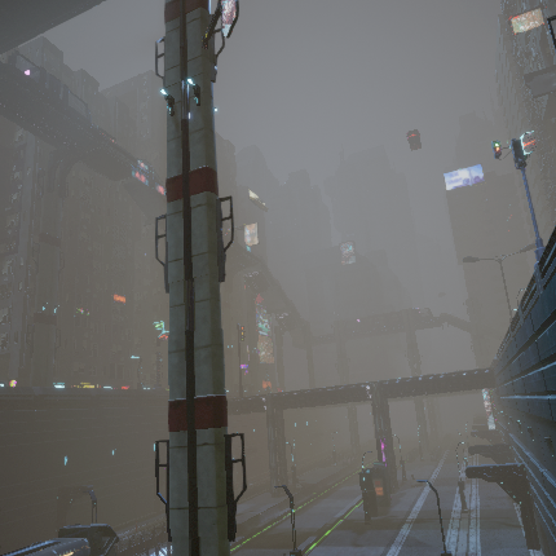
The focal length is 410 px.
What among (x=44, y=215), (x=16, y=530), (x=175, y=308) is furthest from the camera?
(x=44, y=215)

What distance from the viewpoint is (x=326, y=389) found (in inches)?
2036

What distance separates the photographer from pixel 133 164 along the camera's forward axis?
184ft

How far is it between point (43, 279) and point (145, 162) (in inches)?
783

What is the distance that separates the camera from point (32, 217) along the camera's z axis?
55.1 m

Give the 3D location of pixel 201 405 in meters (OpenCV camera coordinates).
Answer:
(-2.63, 4.55, 14.59)

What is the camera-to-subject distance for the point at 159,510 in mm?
47376

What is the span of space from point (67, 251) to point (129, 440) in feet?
89.6

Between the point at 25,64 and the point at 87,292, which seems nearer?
the point at 87,292

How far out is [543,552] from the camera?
21.3 meters

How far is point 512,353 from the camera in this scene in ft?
65.2

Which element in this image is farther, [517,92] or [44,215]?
[517,92]

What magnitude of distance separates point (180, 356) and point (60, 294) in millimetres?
48460

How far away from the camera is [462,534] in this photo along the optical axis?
2611cm

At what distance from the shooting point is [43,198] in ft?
167

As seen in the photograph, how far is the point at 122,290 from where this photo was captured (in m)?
65.2

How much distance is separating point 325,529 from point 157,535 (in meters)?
13.9

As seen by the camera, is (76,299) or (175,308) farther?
(76,299)

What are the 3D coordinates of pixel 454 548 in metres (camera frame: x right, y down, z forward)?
(11.30, 17.42, 23.86)

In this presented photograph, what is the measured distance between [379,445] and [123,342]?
40.5 m

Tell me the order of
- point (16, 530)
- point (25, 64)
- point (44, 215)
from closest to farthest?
point (16, 530)
point (44, 215)
point (25, 64)

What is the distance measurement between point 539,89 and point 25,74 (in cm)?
5110

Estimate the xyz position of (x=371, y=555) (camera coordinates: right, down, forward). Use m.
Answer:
(6.07, 18.01, 24.67)
